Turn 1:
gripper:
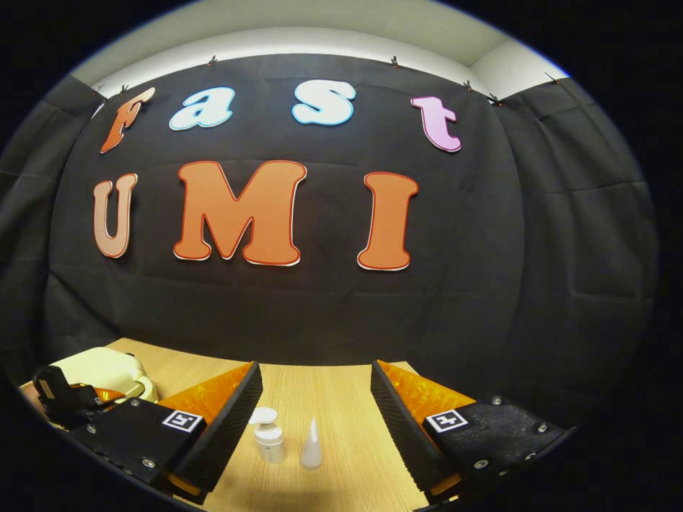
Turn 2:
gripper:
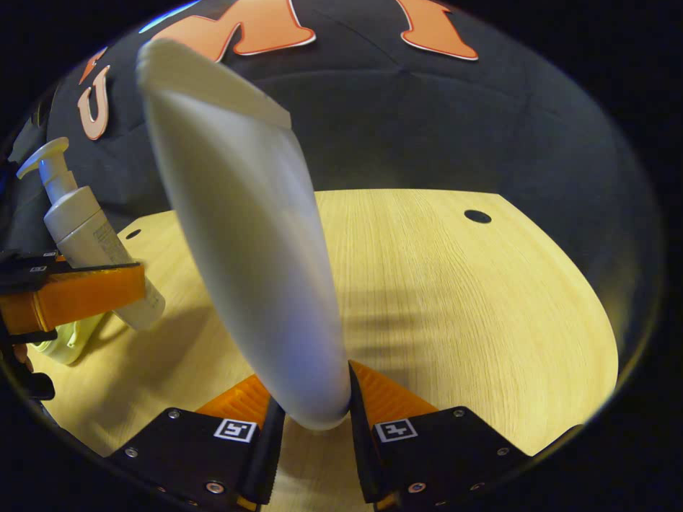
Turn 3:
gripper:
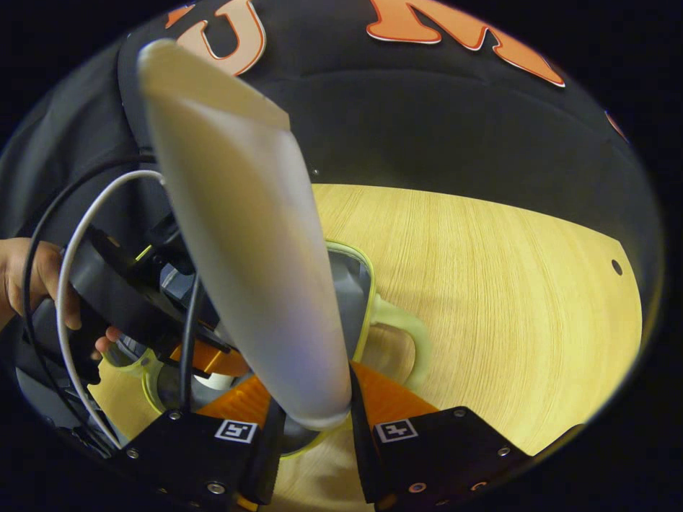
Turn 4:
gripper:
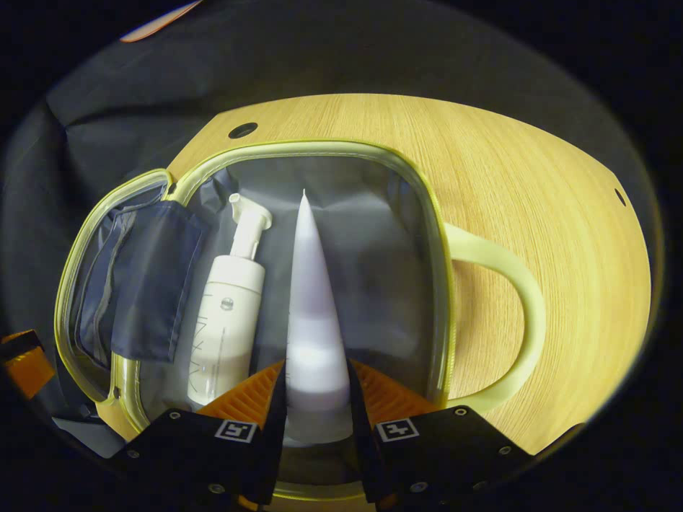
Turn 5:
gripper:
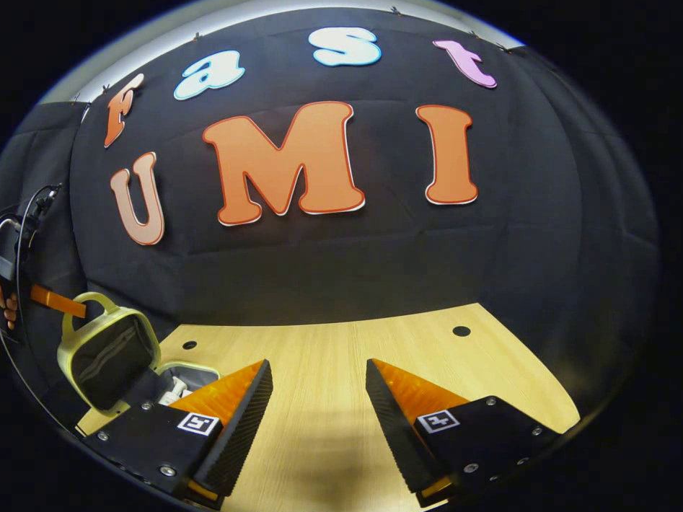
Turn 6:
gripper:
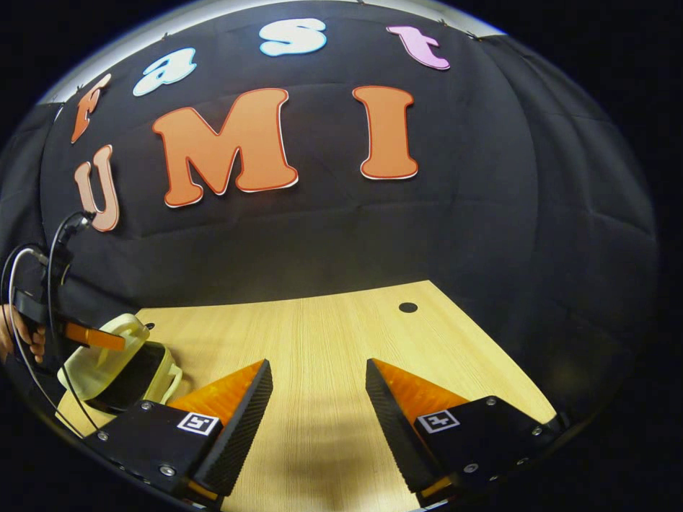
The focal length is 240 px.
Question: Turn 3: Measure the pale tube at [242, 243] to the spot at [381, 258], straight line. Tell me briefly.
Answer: About 11.7 inches, straight-line.

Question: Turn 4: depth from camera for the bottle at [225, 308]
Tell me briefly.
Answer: 6.2 inches, roughly.

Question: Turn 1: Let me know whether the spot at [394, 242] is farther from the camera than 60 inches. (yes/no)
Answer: No

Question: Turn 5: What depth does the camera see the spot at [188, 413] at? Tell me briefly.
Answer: I'd say 2.2 inches.

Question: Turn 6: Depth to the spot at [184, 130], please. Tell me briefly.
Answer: About 15.6 inches from the camera.

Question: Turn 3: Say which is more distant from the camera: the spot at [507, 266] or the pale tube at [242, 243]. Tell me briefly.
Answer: That's the spot at [507, 266].

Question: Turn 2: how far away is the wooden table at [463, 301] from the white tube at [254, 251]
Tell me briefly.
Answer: Roughly 9.4 inches.

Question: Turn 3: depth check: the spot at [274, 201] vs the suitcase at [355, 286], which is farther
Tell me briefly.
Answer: The farther one is the suitcase at [355, 286].

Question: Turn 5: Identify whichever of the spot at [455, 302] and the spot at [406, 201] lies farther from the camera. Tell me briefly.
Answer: The spot at [455, 302], by depth.

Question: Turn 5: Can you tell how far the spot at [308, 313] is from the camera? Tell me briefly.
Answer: I'd estimate 25.8 inches.

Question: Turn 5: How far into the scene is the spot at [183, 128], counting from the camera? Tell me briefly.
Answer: The spot at [183, 128] sits about 16.1 inches away.

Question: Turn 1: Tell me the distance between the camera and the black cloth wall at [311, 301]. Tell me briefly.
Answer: About 24.5 inches from the camera.

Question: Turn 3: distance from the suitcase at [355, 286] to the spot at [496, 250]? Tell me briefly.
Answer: Close to 9.8 inches.

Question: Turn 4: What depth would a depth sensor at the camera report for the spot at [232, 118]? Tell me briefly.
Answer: Looks like 15.4 inches.

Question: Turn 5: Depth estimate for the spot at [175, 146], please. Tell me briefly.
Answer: Depth: 16.8 inches.

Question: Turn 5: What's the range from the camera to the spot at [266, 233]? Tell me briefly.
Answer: 21.3 inches.

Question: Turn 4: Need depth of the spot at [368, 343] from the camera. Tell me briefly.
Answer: The camera is 7.0 inches from the spot at [368, 343].

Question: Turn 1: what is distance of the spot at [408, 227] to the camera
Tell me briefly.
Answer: It's about 25.4 inches away.

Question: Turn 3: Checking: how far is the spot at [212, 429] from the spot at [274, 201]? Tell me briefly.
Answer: 3.7 inches or so.

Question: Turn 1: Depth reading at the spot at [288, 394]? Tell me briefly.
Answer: Its depth is about 20.3 inches.

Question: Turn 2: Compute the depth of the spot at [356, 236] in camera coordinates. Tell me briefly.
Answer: Depth: 13.5 inches.

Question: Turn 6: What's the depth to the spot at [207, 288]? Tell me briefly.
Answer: That's 24.3 inches.

